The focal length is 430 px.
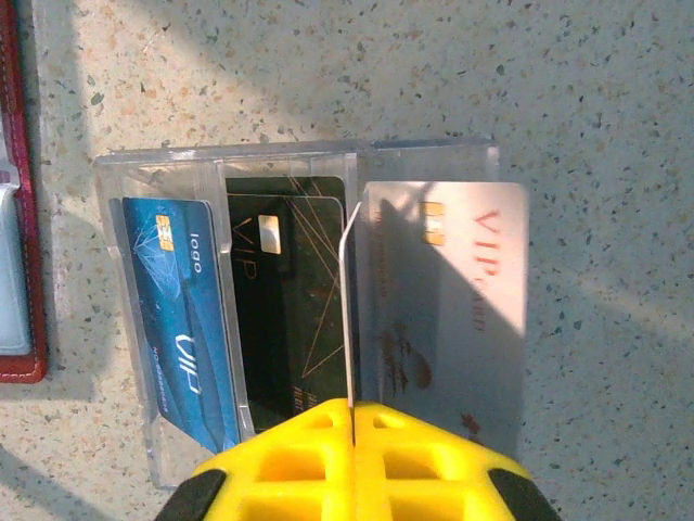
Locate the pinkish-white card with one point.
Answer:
(445, 304)

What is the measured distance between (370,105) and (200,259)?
0.082m

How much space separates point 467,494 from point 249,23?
0.151 metres

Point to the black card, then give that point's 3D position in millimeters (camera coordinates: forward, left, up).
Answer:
[287, 304], at (119, 17, -11)

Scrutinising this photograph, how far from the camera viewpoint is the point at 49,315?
163 millimetres

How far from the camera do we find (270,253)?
11.7 centimetres

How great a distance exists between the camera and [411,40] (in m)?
0.149

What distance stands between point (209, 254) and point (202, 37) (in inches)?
3.09

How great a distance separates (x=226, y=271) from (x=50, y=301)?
0.089 meters

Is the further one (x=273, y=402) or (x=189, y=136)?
(x=189, y=136)

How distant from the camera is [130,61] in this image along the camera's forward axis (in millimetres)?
144

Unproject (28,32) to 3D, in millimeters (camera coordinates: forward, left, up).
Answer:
(139, 106, 77)

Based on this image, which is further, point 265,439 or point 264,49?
point 264,49

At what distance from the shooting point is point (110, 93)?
0.477 ft

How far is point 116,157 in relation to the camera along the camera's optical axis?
14.5 cm

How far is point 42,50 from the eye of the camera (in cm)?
14.1

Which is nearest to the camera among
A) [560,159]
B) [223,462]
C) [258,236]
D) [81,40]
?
[223,462]

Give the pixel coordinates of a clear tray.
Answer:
(293, 157)

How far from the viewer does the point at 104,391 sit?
17.2 cm

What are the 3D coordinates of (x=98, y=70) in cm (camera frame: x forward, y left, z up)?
(14.3, 8.6, 6.6)

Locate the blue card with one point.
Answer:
[179,315]
